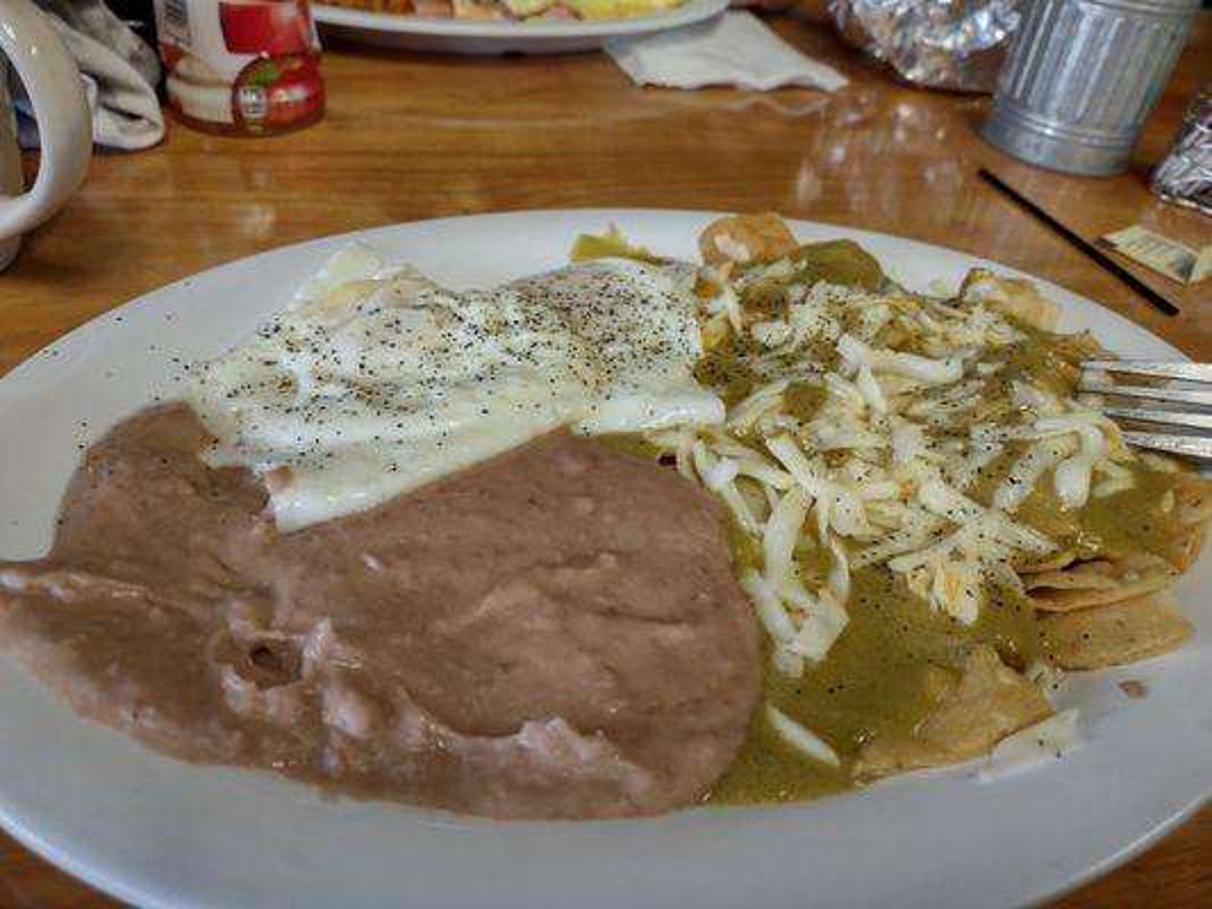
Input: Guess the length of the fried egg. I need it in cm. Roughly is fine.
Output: 14 cm
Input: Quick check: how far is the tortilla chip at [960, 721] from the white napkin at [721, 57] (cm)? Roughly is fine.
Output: 41 cm
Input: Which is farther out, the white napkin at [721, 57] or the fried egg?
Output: the white napkin
